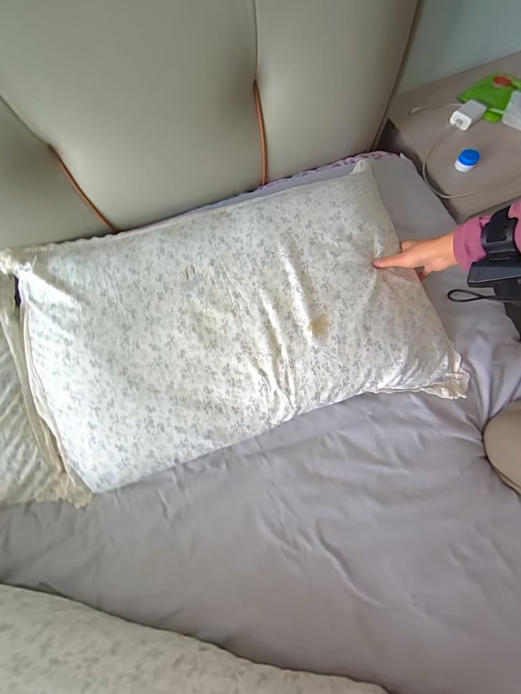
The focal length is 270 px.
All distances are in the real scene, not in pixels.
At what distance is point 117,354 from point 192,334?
0.436ft

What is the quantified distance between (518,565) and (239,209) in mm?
768

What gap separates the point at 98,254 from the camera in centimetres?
50.3

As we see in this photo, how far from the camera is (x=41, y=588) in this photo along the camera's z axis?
458 mm

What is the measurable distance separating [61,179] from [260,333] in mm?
418

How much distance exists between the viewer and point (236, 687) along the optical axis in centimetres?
37.2

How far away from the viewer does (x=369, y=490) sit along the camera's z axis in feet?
1.547

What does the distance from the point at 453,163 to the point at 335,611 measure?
968mm

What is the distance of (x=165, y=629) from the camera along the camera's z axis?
43.2 cm

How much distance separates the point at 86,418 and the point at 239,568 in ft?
1.161

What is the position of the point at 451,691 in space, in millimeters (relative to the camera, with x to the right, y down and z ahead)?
(270, 481, 407)

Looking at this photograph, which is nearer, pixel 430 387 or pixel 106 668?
pixel 106 668

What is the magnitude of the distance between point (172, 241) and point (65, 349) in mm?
270

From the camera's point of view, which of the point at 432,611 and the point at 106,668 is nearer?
the point at 106,668

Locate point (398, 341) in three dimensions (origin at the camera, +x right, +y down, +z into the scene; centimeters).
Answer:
(24.5, -1.4, 47.3)

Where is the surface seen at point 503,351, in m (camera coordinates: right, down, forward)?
(0.483, 0.004, 0.530)

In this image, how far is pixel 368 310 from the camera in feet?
1.556

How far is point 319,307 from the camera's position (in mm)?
478

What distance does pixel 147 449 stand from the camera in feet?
1.529

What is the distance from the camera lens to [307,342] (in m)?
0.468
